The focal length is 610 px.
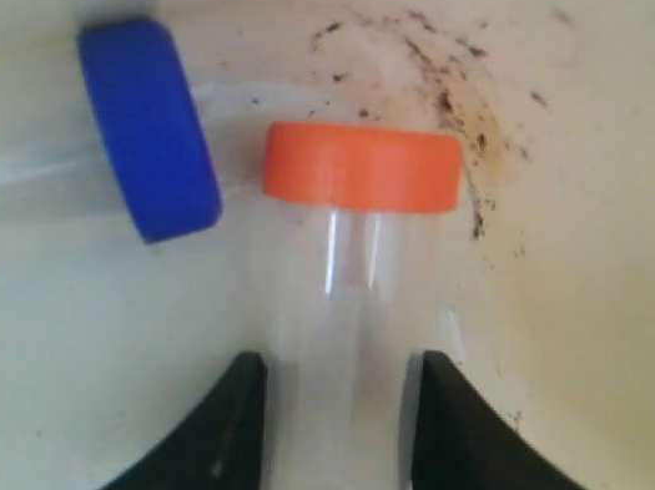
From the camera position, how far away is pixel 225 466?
8.0cm

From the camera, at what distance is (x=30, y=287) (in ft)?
0.36

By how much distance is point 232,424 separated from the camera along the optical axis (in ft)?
0.29

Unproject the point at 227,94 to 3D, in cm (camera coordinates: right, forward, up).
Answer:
(-1.8, 11.2, 2.7)

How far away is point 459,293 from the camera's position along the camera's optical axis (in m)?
0.13

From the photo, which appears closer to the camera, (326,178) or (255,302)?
(326,178)

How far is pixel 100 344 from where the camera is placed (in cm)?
11.5

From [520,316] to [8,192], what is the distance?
0.10 m

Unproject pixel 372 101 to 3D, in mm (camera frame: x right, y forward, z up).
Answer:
(8, 115, 27)

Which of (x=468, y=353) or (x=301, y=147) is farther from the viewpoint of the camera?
(x=468, y=353)

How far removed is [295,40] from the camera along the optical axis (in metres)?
0.11

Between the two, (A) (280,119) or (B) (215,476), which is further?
(A) (280,119)

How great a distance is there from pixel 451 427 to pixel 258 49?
0.07 m

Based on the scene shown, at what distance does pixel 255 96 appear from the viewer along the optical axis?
0.11 m

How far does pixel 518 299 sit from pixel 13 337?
9.9 centimetres

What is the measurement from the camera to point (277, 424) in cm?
10.7
